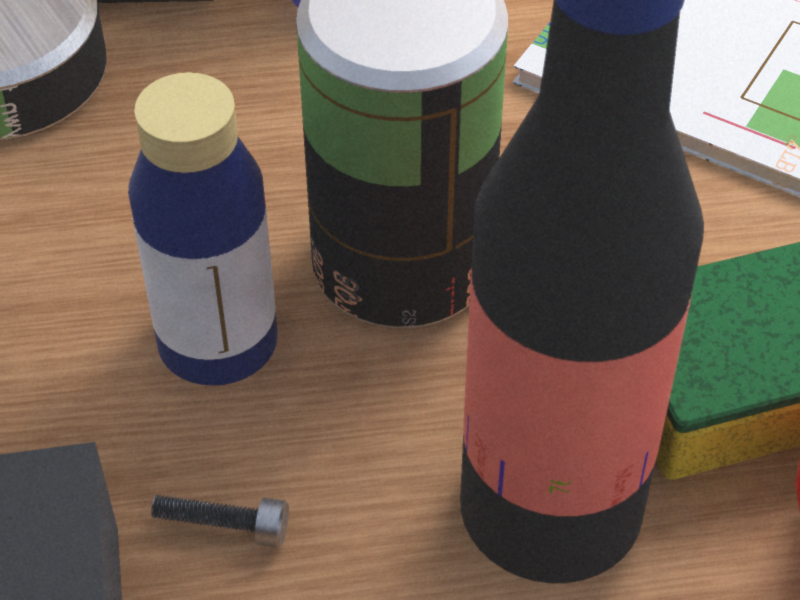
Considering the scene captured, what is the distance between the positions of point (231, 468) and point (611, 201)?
0.657 ft

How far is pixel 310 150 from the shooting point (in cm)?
53.1

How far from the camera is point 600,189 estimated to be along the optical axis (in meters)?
0.388

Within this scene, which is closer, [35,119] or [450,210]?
[450,210]

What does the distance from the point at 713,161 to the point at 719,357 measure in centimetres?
12.7

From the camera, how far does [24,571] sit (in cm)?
45.8

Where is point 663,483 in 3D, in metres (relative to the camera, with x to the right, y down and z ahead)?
(0.087, 0.061, 0.535)

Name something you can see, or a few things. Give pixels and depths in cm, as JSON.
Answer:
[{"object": "bottle", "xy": [202, 232], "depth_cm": 50.1}, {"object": "bolt", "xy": [229, 516], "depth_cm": 51.6}]

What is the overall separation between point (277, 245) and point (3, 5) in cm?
14.9

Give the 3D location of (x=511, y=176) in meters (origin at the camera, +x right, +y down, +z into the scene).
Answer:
(0.028, -0.031, 0.404)

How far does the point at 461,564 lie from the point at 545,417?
91 mm

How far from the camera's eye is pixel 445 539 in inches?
20.55

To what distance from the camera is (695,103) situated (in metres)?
0.637

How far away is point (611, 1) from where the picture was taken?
350 millimetres

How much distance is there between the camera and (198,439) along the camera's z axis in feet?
1.794

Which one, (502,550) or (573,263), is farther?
(502,550)

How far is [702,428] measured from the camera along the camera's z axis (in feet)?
1.688

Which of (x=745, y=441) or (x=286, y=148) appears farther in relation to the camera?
(x=286, y=148)
